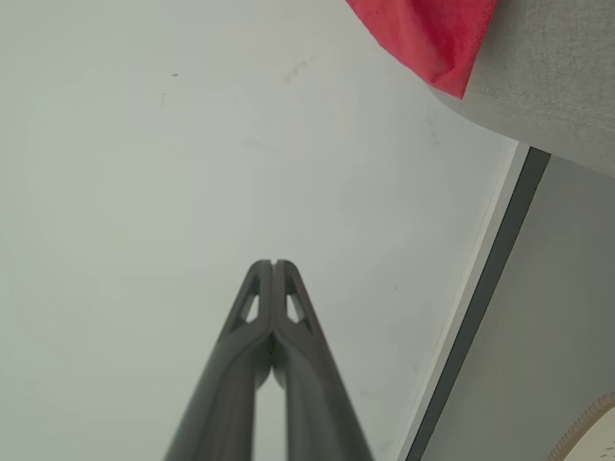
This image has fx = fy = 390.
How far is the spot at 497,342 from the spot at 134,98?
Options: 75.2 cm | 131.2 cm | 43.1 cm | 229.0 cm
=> 75.2 cm
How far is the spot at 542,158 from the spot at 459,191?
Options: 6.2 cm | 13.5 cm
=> 13.5 cm
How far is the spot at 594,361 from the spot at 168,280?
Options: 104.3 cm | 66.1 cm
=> 66.1 cm
